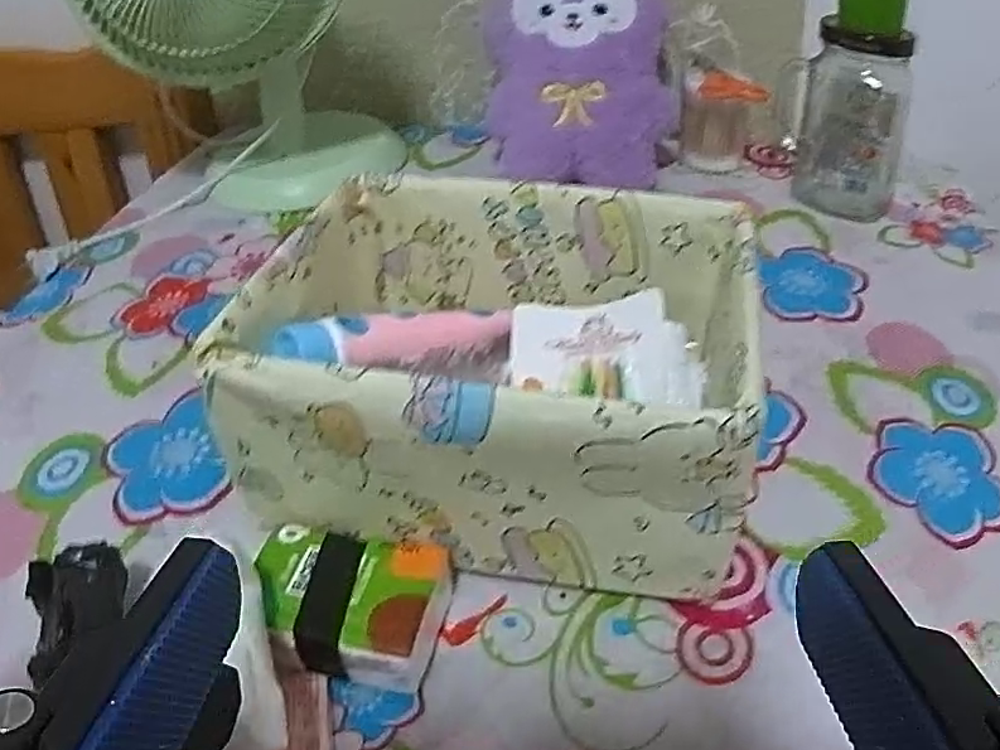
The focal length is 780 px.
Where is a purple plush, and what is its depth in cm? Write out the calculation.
Position in the image: (581, 103)
Edge pixels: (492, 61), (660, 54)
Apparent size = √((660 − 492)² + (61 − 54)²) = 168 px
Real size ≈ 12.6 cm
Depth = focal length × real size / apparent size = 780 × 12.6 / 168 = 58.5 cm
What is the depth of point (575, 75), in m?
0.531
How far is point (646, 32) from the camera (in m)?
0.540
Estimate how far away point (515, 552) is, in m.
0.277
